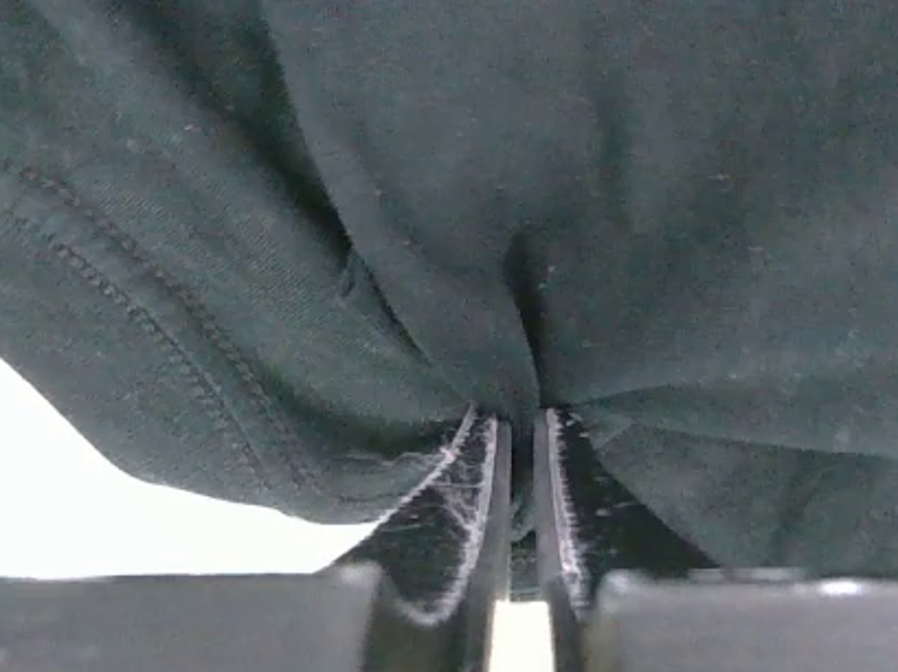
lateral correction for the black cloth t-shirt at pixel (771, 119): Right
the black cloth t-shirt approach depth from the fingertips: 1.7 centimetres
